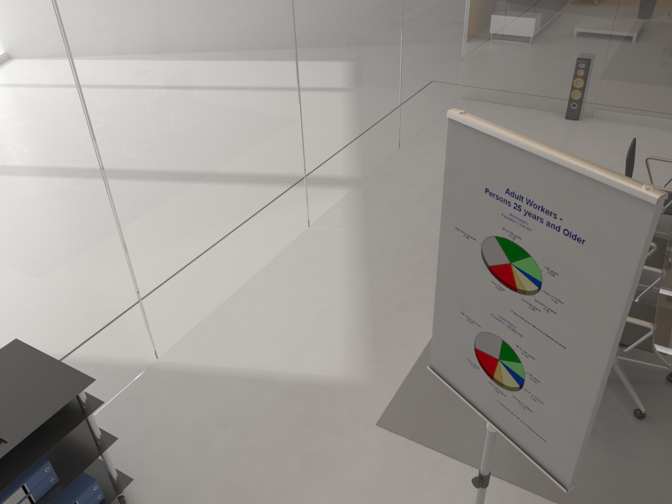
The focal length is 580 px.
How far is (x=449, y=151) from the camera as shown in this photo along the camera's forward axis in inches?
69.9

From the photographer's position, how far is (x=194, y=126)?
142 inches

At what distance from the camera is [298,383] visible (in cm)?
365

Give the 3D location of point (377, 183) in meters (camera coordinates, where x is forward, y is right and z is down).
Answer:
(5.85, 0.41, -0.69)

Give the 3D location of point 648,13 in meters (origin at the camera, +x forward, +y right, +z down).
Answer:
(6.24, 3.35, -2.56)

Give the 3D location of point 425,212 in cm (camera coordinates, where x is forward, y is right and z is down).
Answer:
(534, 82, -36)

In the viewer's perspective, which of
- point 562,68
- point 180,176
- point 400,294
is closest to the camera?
point 180,176

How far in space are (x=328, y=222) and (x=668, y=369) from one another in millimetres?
2884

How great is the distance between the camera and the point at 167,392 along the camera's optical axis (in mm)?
3629

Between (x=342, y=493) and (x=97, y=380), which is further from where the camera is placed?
(x=97, y=380)

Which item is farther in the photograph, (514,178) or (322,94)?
(322,94)

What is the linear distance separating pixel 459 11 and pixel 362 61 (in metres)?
2.49

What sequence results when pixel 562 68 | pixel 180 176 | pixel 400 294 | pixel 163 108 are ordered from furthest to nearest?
pixel 562 68 > pixel 400 294 > pixel 180 176 > pixel 163 108

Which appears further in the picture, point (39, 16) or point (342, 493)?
point (342, 493)

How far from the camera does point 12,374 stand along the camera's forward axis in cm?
261

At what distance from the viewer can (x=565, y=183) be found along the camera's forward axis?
57.0 inches

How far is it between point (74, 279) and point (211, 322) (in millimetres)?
1225

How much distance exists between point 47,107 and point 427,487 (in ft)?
8.69

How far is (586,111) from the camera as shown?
7078 mm

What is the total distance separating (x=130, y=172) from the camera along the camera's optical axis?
325 centimetres

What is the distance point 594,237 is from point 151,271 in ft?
9.22

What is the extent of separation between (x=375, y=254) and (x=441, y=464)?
79.8 inches

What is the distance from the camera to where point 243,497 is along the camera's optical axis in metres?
3.01
